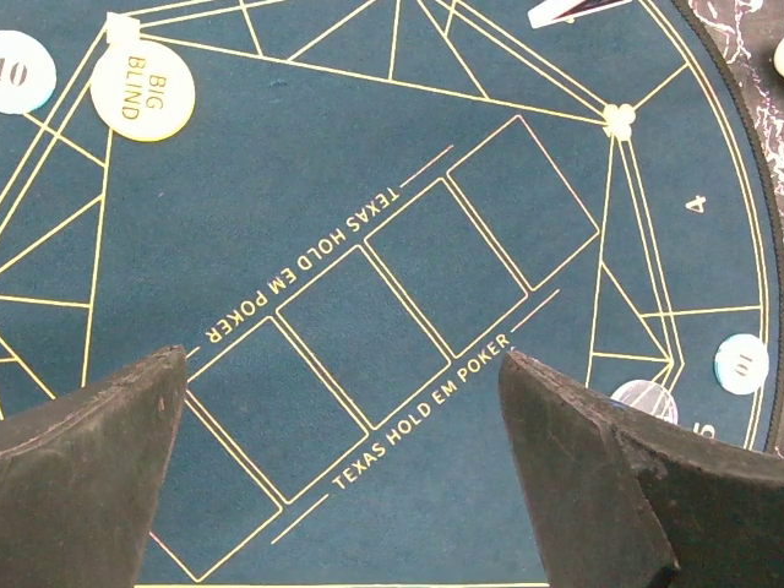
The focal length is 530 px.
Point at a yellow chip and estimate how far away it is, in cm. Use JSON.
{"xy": [142, 90], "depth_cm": 27.1}
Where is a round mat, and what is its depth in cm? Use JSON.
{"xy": [328, 185], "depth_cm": 29.3}
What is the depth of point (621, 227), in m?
0.330
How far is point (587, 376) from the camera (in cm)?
32.8
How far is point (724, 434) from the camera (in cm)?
34.9
